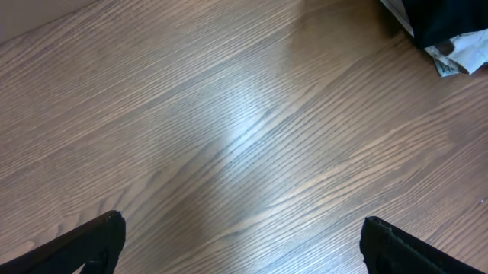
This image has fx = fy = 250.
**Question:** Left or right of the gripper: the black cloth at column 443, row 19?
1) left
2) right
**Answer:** 2)

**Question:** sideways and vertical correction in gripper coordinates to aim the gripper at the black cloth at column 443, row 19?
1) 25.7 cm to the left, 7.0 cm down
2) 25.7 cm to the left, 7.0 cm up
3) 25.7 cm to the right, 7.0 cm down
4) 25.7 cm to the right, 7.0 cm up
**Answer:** 4)

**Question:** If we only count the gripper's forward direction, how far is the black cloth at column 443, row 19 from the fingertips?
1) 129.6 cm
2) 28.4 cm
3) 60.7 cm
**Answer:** 2)

